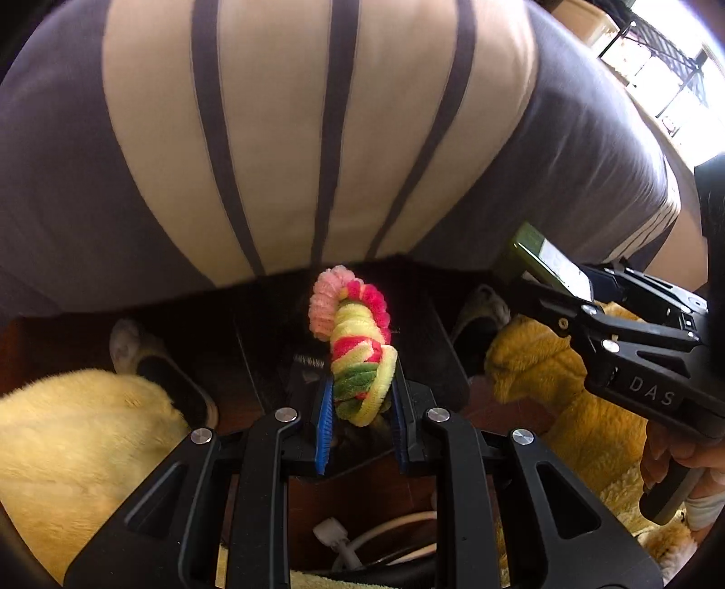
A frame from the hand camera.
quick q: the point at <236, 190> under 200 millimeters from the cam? yep
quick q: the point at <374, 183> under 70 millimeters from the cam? nope
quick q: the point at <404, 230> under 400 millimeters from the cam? yep
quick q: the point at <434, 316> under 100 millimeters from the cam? nope
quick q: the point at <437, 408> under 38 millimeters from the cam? nope
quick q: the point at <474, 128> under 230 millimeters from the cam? yep
